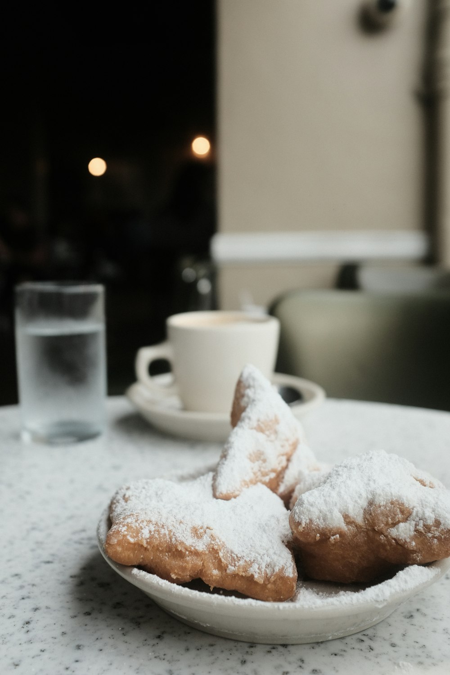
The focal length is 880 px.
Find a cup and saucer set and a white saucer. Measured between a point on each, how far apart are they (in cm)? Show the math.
Cup and saucer set: pixel (212, 373), depth ≈ 67.5 cm
White saucer: pixel (208, 421), depth ≈ 64.5 cm
Offset in the image plane ≈ 3.4 cm
Depth offset = 67.5 − 64.5 = 3.0 cm
Total distance = √(offset in the image plane² + depth offset²) = √(3.4² + 3.0²) = 4.5 cm
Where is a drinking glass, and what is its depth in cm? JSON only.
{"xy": [60, 360], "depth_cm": 66.4}
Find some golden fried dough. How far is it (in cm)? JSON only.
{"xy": [205, 537], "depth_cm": 43.4}
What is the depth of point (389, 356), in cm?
98.9
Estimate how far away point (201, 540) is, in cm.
43.3
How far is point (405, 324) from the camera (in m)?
0.984
